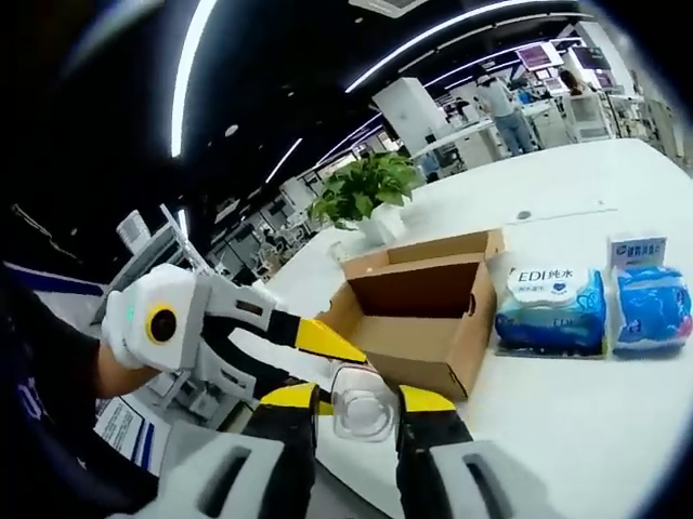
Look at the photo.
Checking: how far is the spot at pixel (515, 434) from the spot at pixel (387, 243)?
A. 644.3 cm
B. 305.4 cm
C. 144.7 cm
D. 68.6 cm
D.
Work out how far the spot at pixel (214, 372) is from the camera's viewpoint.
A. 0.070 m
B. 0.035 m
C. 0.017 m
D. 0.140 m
D.
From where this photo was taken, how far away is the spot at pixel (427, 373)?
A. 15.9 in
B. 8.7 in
B.
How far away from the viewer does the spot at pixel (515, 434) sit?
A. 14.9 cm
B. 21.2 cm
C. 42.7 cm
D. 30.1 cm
A.
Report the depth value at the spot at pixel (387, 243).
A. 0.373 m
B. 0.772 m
B.
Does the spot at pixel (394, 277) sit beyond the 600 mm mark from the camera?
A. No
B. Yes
A.
